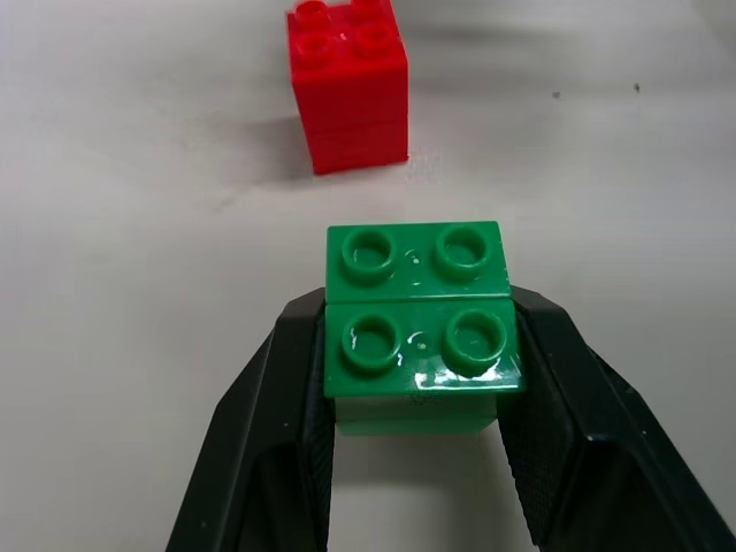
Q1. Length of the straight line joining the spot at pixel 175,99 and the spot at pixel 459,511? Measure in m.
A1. 0.161 metres.

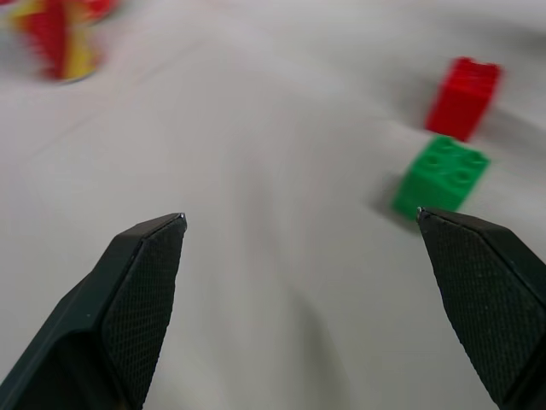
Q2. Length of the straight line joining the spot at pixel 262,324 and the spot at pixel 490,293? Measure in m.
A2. 0.118 metres.

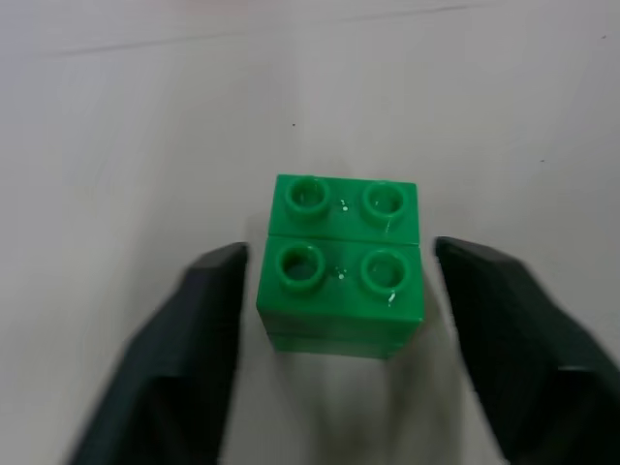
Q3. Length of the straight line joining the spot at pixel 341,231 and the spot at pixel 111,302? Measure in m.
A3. 0.076 metres.

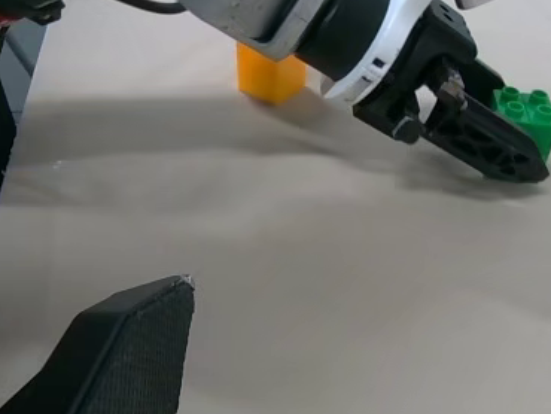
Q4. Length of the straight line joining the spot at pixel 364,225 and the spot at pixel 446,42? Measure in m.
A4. 0.092 metres.

